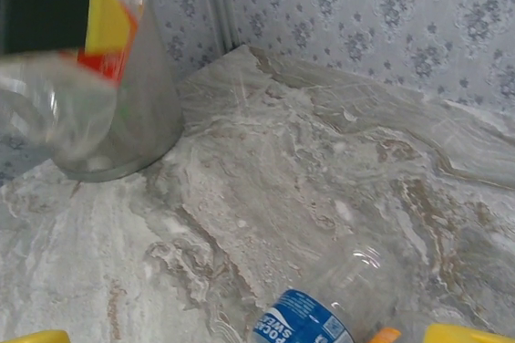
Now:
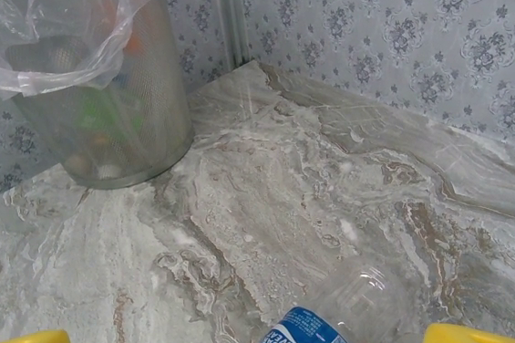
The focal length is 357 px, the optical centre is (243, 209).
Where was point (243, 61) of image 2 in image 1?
[233, 46]
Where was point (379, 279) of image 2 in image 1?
[374, 257]
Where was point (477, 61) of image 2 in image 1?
[471, 30]
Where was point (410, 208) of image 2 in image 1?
[406, 185]
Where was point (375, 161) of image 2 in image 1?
[370, 139]
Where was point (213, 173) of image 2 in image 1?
[205, 160]
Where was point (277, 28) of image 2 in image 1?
[266, 10]
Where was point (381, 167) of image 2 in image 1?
[376, 145]
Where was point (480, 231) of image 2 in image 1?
[479, 205]
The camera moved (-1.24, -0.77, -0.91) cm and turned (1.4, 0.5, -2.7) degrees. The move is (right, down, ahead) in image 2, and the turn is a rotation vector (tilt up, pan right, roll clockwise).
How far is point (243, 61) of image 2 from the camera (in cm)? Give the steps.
Same point in image 1: (233, 46)
Lens distortion: small
Without the rotation = (233, 46) rotated by (-1.4, -0.5, 2.7) degrees = (237, 56)
Shift in x = 237 - 243 = -6 px, too small to triangulate
Estimated depth: about 80.2 cm
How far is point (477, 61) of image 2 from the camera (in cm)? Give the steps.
Same point in image 1: (471, 30)
Lens distortion: small
Without the rotation = (471, 30) rotated by (-1.4, -0.5, 2.7) degrees = (472, 52)
Shift in y = 52 - 61 = -9 px, too small to triangulate
Estimated depth: about 46.1 cm
